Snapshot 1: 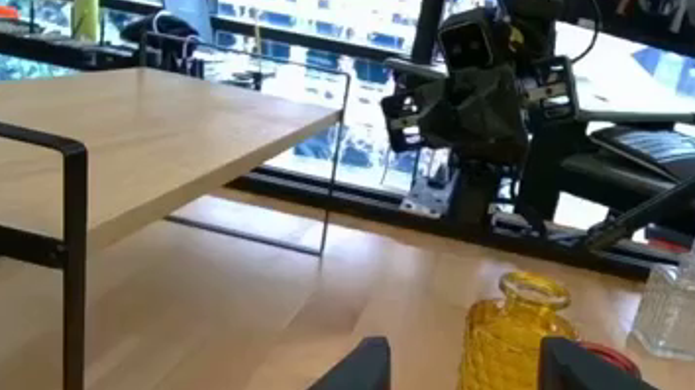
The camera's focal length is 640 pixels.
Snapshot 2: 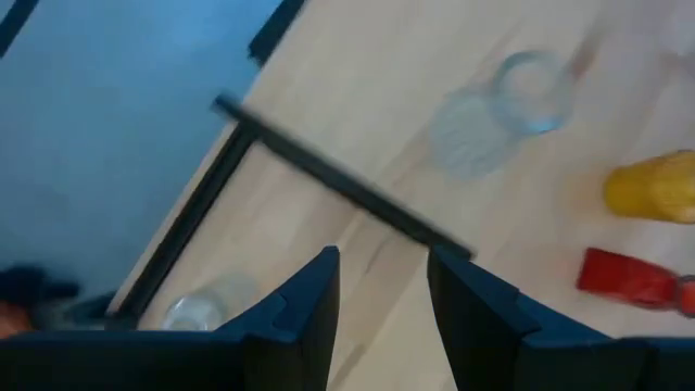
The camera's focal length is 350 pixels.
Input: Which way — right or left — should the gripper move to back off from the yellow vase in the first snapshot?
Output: left
